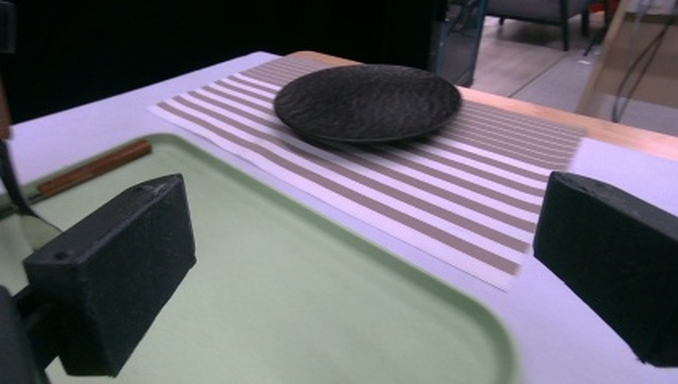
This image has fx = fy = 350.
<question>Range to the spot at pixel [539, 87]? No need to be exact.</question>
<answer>~223 centimeters</answer>
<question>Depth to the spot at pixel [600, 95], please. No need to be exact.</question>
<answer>~127 centimeters</answer>
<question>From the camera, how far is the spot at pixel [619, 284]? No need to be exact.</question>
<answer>~7 centimeters</answer>
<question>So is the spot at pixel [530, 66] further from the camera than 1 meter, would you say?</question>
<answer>Yes</answer>
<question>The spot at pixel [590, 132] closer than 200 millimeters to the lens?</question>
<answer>No</answer>
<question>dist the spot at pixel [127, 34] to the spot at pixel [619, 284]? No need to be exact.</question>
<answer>~108 centimeters</answer>
